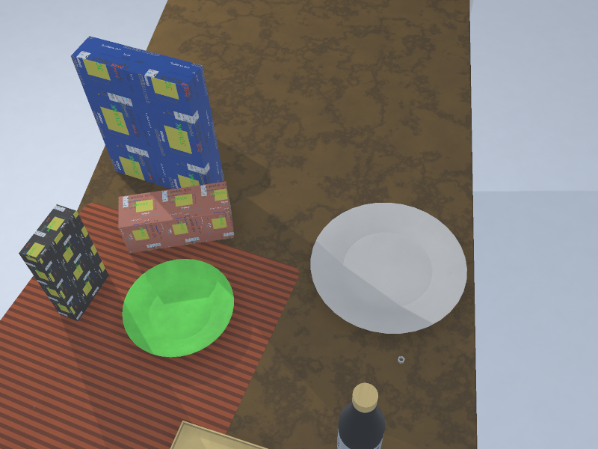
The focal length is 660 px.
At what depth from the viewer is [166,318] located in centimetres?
109.5

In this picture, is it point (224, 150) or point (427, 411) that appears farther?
point (224, 150)

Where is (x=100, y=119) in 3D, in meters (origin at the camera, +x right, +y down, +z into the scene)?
(-0.356, -0.188, 1.177)

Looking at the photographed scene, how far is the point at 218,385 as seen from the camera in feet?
3.365

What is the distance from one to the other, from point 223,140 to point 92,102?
287 millimetres

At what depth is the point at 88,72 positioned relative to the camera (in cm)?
108.5

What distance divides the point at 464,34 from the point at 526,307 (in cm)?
95.8

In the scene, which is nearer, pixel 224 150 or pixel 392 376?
pixel 392 376

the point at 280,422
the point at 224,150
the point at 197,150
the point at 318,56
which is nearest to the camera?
the point at 280,422

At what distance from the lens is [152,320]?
1093 mm

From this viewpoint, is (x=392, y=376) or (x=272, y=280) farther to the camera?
(x=272, y=280)

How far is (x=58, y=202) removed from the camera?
238.9 cm

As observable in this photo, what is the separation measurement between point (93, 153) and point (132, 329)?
1.612 metres

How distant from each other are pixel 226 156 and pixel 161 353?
44.3cm

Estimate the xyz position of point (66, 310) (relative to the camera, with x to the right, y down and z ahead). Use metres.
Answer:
(-0.382, 0.142, 1.080)

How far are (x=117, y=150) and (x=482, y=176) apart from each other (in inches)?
60.72

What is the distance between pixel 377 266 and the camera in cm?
114.2

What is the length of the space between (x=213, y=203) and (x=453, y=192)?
1.482 feet

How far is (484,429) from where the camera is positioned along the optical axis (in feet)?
6.064

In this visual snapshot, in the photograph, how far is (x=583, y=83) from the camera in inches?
105.23

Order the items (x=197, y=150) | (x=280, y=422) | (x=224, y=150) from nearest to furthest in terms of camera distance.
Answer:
(x=280, y=422) < (x=197, y=150) < (x=224, y=150)

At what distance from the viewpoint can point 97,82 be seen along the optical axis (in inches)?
43.13

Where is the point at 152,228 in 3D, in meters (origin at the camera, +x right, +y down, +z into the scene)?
(-0.254, 0.007, 1.133)
